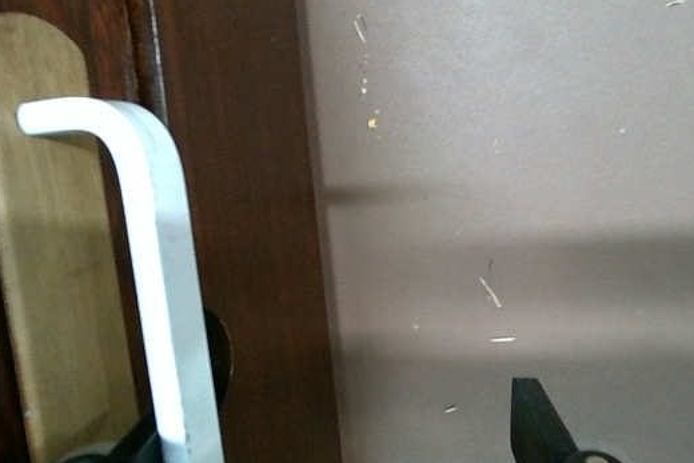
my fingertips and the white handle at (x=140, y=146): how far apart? 0.100 metres
